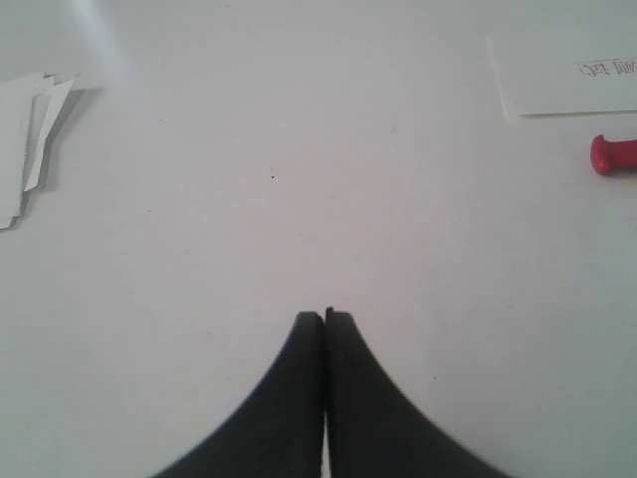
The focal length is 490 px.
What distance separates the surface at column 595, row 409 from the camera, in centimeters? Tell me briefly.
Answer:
Close to 19.7 cm.
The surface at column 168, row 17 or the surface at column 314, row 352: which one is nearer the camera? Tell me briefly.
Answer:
The closer one is the surface at column 314, row 352.
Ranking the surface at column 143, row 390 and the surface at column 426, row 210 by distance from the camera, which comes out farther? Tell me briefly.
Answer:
The surface at column 426, row 210, by depth.
